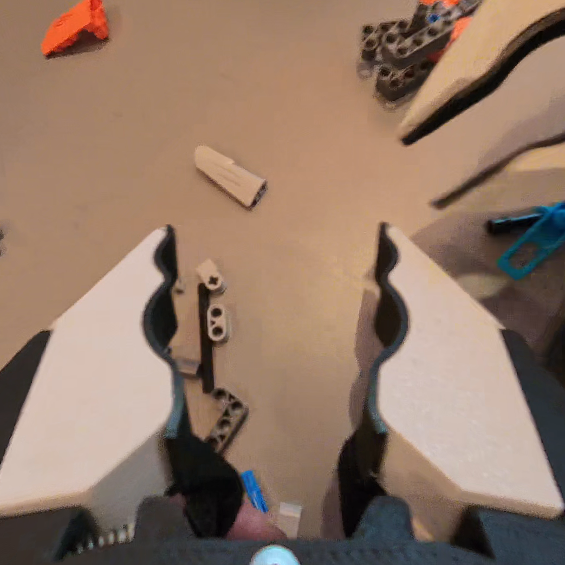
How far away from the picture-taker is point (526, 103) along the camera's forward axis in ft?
0.671

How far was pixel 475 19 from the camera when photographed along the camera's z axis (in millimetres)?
103

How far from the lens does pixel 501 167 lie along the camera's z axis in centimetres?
10.8

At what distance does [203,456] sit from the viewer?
17.0 cm

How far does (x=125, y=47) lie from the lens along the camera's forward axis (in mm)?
241

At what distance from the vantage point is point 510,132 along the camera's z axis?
0.660ft

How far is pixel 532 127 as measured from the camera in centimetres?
20.1

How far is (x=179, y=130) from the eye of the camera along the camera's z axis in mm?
222
